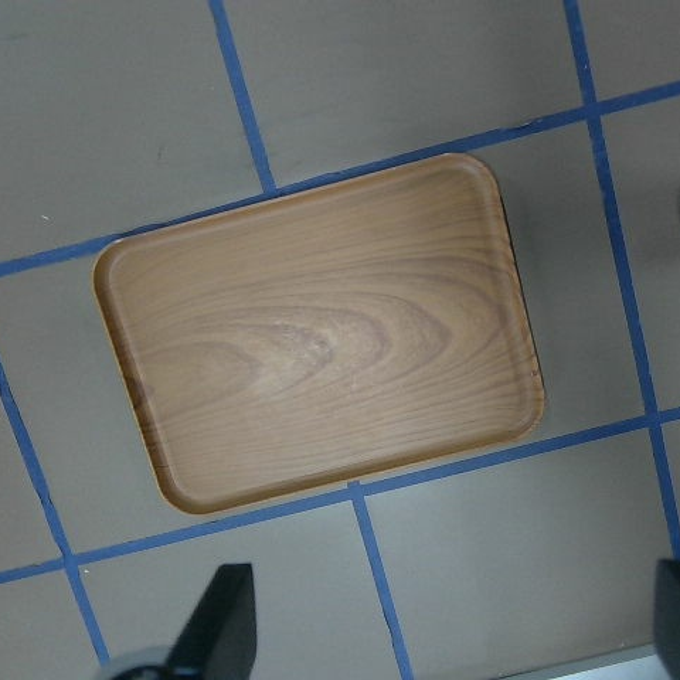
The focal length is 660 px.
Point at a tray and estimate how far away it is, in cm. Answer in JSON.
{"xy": [330, 333], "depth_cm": 50.0}
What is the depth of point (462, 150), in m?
0.478
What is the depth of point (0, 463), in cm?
51.7
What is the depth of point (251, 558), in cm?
53.3
